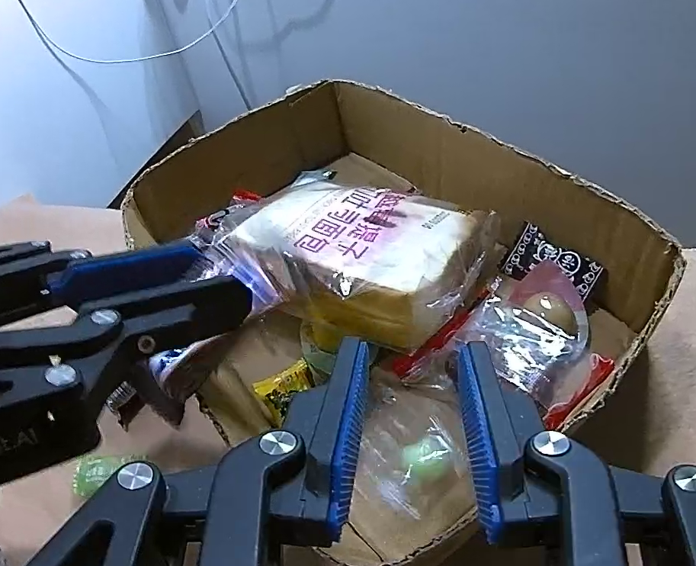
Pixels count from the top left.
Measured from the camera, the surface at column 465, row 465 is 0.174 m away.
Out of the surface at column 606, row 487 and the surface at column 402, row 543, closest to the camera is the surface at column 606, row 487.
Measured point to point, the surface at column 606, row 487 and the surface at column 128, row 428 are 0.234 m apart.
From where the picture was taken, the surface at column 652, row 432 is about 0.163 m away.
